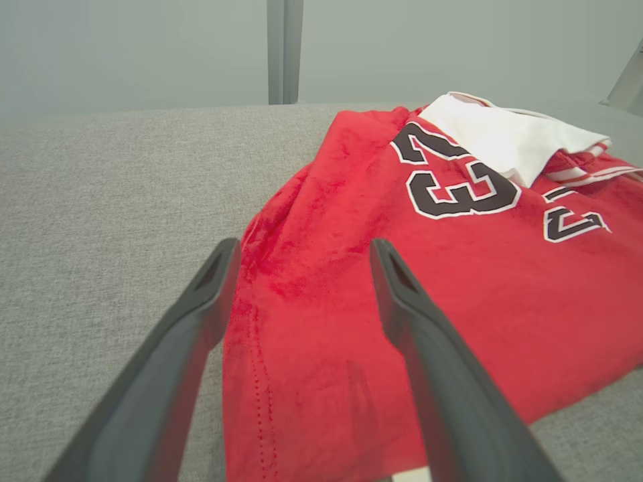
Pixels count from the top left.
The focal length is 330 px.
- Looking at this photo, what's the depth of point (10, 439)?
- 11.7 cm.
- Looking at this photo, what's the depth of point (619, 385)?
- 17.1 cm.
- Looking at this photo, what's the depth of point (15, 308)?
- 15.2 cm.
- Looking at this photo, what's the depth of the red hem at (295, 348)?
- 15.3 cm.
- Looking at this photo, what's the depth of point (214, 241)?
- 19.9 cm.
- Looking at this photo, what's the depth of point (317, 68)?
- 69.1 cm.
